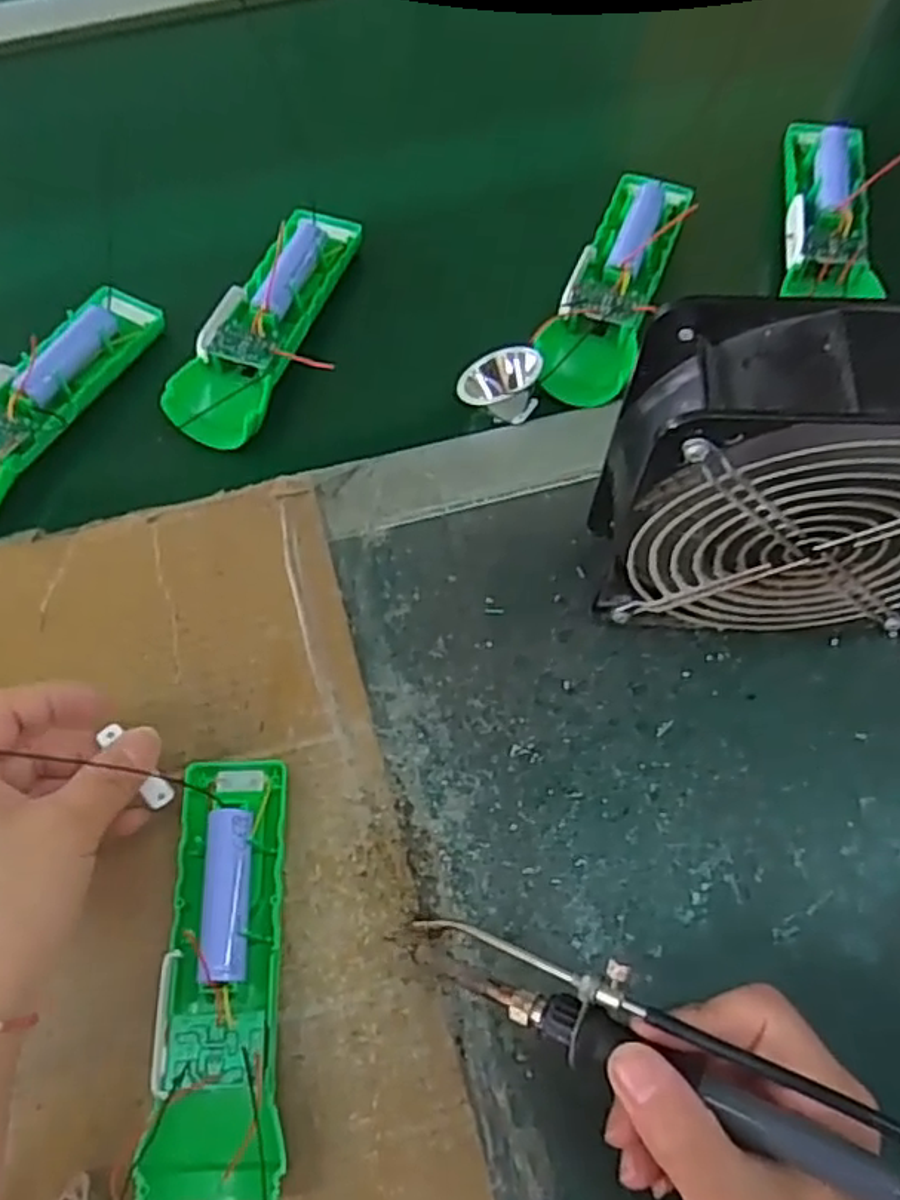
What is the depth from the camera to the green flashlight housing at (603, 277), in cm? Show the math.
Edges: (650, 177), (564, 407)
True span parallel to the image plane ≈ 13.1 cm
Span in pixels = √((650 - 564)² + (407 - 177)²) = 246 px
Focal length ≈ 850 px
Distance from the camera = focal length · true span / span in pixels = 850 · 13.1 / 246 = 45.3 cm
